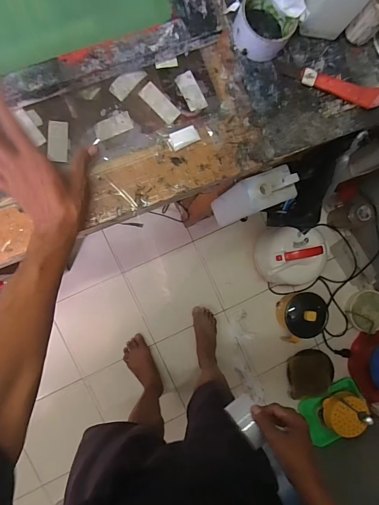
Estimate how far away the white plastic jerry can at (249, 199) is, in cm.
64.6
